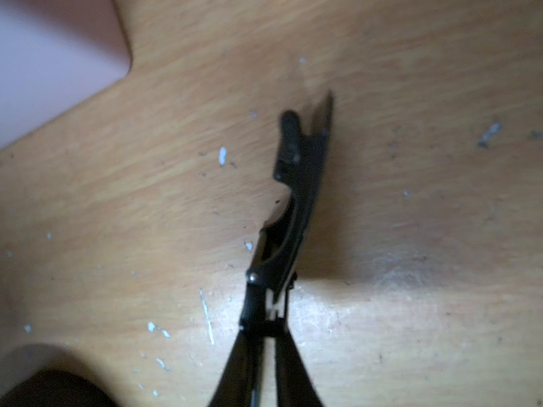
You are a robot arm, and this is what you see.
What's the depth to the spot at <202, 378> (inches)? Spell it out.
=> Five inches
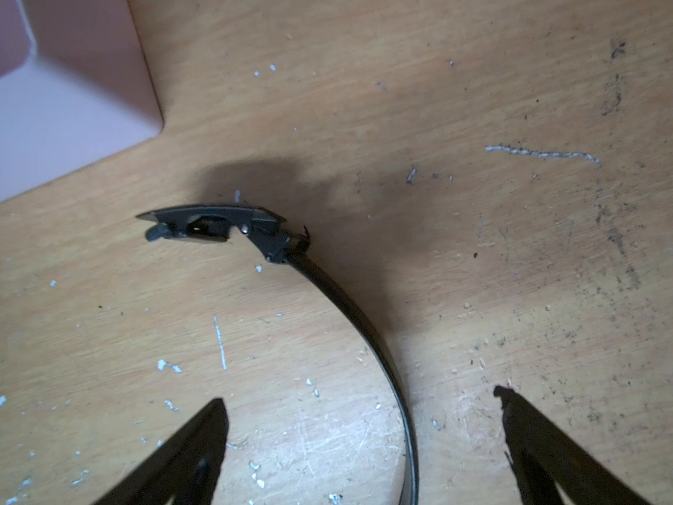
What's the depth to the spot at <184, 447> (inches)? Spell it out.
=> Three inches
